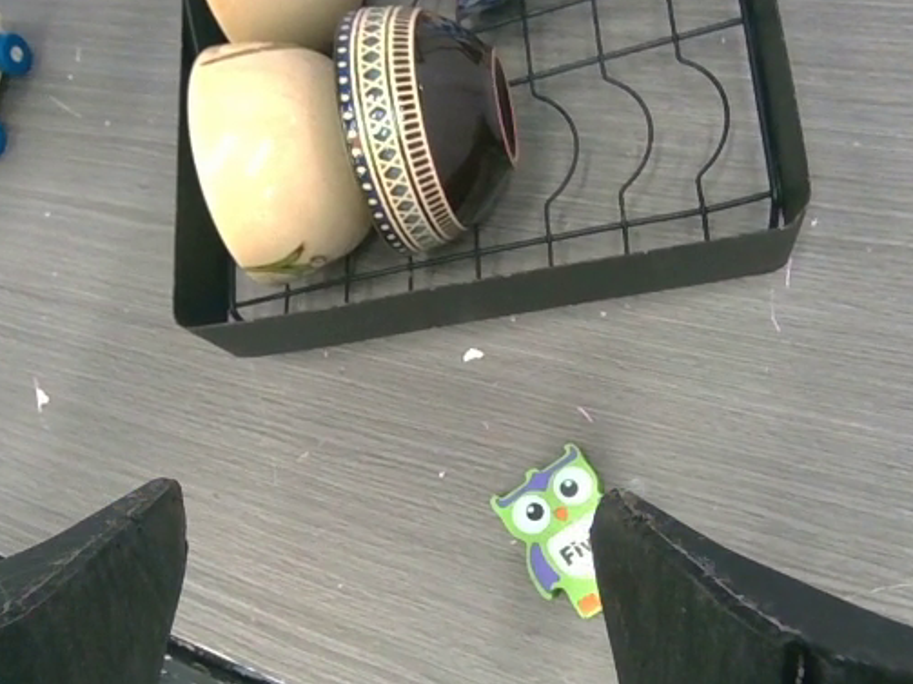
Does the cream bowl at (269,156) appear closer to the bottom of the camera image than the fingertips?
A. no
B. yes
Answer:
A
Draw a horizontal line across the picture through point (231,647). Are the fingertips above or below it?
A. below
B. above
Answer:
B
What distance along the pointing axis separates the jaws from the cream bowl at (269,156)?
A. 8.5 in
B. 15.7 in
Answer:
A
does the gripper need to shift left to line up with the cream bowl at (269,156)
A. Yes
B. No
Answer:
A
